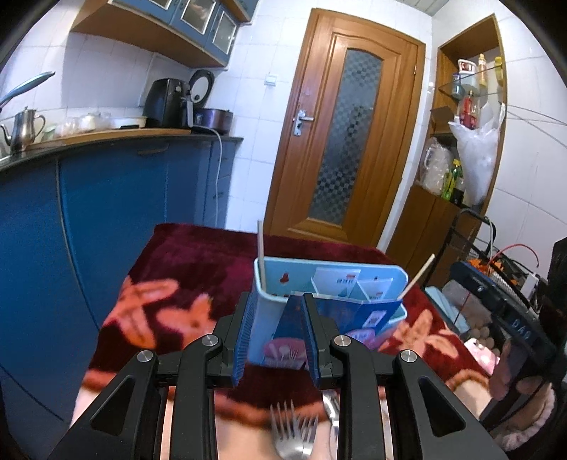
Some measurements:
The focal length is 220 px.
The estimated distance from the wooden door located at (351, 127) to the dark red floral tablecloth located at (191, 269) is fifty-three inches.
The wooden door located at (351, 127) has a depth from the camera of forty-eight inches.
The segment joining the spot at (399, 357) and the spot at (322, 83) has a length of sixty inches.
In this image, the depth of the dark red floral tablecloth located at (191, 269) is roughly thirteen inches.
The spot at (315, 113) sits forty-eight inches from the camera.
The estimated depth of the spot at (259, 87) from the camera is forty-seven inches.
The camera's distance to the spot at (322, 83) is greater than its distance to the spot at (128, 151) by twenty-five inches.
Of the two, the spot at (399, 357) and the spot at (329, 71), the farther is the spot at (329, 71).
